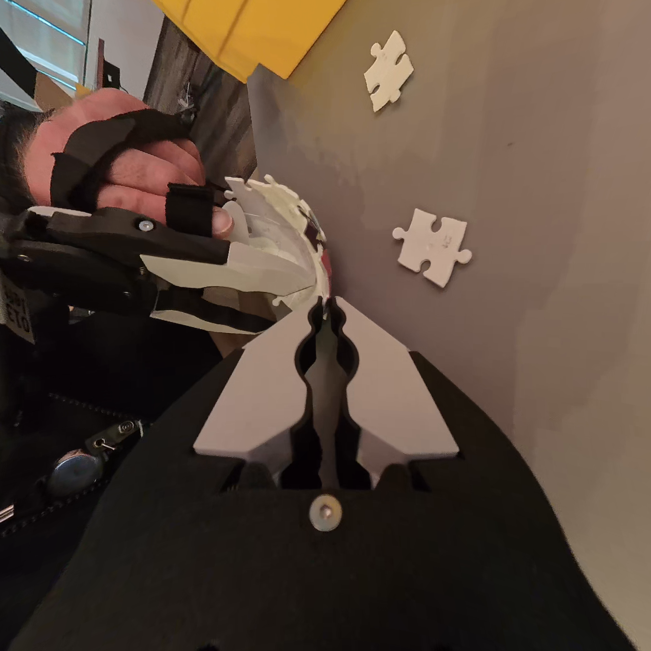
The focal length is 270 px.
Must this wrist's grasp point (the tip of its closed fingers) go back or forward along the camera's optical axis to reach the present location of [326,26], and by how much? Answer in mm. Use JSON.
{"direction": "forward", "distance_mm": 39}

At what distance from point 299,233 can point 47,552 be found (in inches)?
9.00

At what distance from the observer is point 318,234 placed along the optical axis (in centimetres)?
14.5

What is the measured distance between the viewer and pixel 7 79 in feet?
9.430

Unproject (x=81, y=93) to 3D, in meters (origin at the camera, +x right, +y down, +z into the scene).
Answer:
(-1.998, -1.904, 2.237)

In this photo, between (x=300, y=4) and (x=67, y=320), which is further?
(x=67, y=320)

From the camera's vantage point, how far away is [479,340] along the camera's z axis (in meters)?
0.110

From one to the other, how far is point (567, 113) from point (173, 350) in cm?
29.1

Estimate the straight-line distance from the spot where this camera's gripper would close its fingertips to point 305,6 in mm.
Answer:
197

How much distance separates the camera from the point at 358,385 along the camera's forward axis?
0.266 ft

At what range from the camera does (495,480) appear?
2.31 inches

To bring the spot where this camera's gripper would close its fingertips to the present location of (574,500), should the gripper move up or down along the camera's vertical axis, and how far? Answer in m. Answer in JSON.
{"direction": "down", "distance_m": 0.071}

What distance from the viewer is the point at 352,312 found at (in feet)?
0.383

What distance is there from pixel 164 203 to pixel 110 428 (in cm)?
14.8

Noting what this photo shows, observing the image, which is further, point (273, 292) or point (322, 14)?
point (322, 14)

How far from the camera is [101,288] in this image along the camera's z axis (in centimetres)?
15.0

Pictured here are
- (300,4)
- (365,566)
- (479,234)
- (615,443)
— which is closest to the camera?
(365,566)

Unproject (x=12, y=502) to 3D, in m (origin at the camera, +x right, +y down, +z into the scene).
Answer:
(-0.171, 0.096, 0.149)

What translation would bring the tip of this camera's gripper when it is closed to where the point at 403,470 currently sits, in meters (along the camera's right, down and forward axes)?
(0.017, 0.047, -0.093)

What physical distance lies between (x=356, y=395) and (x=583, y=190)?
101mm

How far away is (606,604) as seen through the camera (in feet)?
0.264

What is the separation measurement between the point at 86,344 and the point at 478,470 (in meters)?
0.257

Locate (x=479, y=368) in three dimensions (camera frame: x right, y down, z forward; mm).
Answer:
(62, 17, 109)

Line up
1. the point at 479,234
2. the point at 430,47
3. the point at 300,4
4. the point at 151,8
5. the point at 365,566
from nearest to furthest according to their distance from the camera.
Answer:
the point at 365,566 < the point at 479,234 < the point at 430,47 < the point at 300,4 < the point at 151,8

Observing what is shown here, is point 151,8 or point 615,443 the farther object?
point 151,8

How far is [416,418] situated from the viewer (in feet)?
0.235
